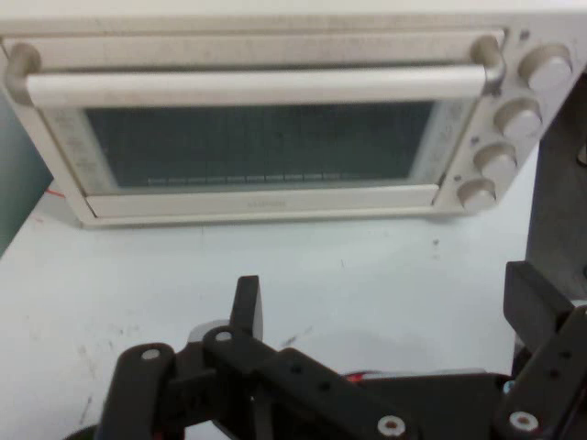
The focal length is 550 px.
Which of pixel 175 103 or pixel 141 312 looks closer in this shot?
pixel 175 103

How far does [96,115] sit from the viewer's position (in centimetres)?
52.0

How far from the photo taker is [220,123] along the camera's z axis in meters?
0.540

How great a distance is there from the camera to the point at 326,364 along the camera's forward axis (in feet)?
2.031

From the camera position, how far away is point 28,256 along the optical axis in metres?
0.675

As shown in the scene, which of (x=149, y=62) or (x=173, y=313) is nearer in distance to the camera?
(x=149, y=62)

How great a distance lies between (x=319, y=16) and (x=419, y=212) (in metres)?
0.323

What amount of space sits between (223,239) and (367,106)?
266 millimetres

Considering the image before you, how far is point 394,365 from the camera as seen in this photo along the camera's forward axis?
621mm

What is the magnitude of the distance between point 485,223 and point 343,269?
0.653 ft

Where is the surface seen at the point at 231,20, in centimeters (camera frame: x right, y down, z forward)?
(-4.8, -15.2, 42.7)

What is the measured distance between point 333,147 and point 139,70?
21.0 centimetres

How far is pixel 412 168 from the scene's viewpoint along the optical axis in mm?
616

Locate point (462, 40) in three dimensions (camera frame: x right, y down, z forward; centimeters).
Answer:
(13.9, -14.8, 46.2)

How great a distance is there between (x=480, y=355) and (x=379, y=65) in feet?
1.151

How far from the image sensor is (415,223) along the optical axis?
71.6 cm

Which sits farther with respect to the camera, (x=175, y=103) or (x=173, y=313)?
(x=173, y=313)

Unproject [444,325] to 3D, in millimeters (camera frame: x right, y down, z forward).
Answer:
(174, 124, 645)

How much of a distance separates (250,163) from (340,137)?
0.335 ft

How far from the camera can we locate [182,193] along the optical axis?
637 millimetres

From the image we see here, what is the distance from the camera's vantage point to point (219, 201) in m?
0.648
